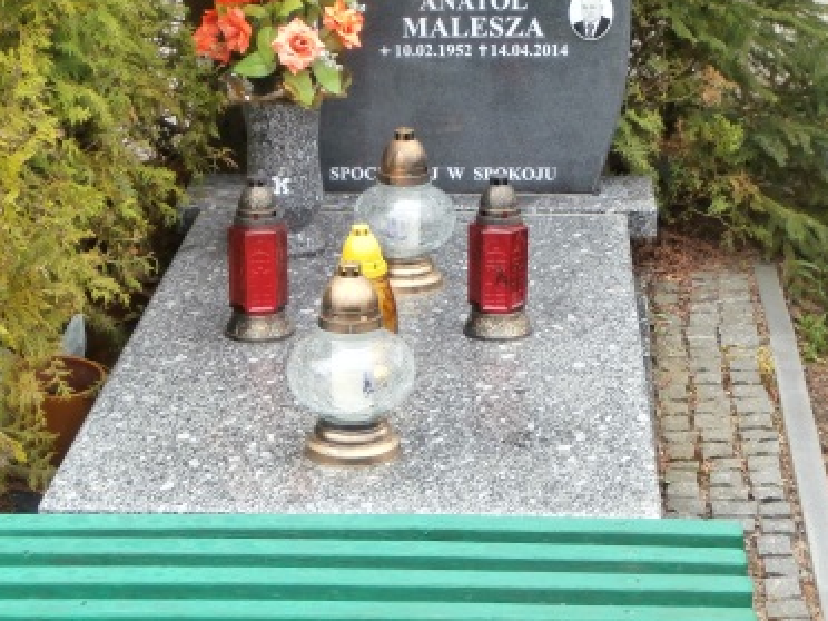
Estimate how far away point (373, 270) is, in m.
3.816
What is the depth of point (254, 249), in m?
3.887
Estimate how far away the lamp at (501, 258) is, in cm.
394.4
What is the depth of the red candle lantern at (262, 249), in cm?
394.4
